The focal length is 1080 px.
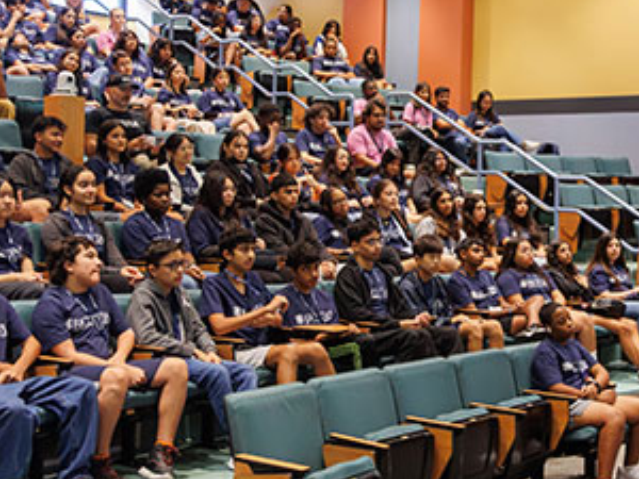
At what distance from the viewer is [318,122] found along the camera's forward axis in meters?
8.67

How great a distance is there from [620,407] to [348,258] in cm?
181

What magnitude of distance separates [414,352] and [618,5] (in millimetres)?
6874

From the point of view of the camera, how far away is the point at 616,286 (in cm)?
775

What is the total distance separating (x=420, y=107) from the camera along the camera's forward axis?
10.7 meters

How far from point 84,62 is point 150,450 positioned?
5458 millimetres

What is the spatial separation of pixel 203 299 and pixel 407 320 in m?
1.14

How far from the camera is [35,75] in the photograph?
9096mm

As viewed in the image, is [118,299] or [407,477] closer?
[407,477]

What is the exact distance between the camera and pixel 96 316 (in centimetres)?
481

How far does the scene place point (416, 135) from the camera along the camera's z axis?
1007 cm

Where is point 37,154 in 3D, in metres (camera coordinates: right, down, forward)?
(-1.52, -0.48, 6.27)

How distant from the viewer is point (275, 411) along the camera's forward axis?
165 inches

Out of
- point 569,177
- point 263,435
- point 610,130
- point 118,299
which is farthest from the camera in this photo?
point 610,130

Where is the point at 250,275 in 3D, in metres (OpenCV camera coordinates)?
(-0.35, 0.19, 5.92)

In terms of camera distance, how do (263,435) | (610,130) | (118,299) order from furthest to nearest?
1. (610,130)
2. (118,299)
3. (263,435)

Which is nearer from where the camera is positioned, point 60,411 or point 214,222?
point 60,411

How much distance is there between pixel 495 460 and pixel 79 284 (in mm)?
1937

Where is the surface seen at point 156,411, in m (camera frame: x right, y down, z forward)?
(-0.66, 0.72, 4.77)

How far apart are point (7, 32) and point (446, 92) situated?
4.33m

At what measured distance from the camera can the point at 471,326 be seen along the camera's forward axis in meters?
6.09

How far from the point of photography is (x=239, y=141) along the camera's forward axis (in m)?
6.98

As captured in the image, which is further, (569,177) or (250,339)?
(569,177)
